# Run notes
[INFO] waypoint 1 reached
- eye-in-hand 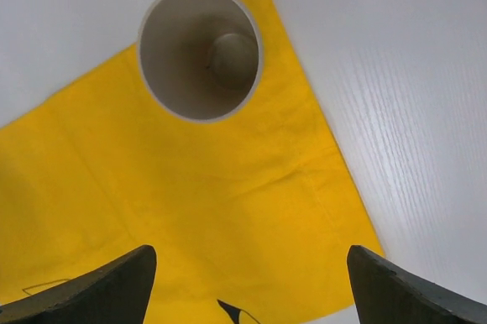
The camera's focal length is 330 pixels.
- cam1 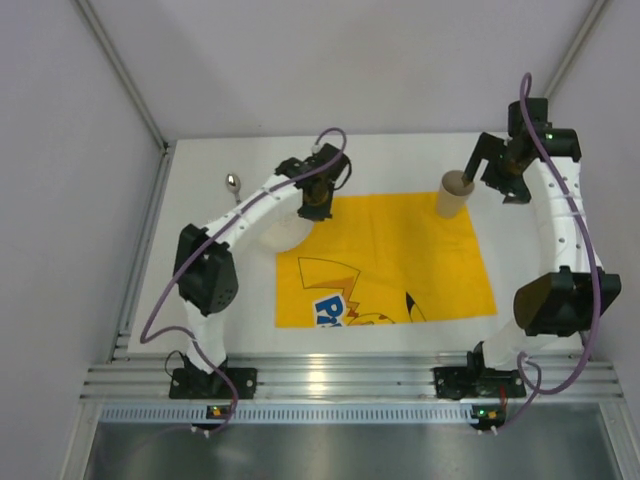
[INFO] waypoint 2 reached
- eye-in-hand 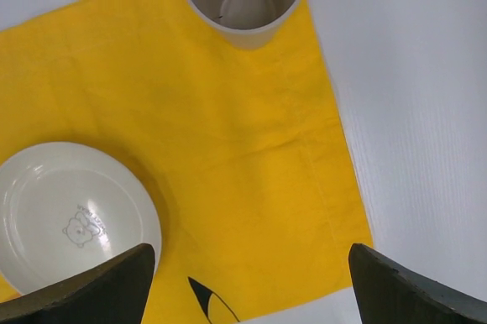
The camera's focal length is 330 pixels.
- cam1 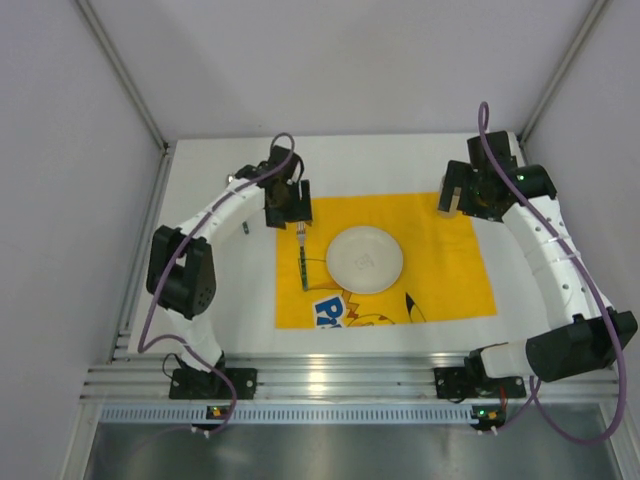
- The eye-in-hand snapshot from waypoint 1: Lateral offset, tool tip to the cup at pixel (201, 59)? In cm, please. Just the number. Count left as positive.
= 5.3
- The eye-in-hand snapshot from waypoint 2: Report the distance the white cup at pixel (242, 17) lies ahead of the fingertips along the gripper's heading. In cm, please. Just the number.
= 27.6
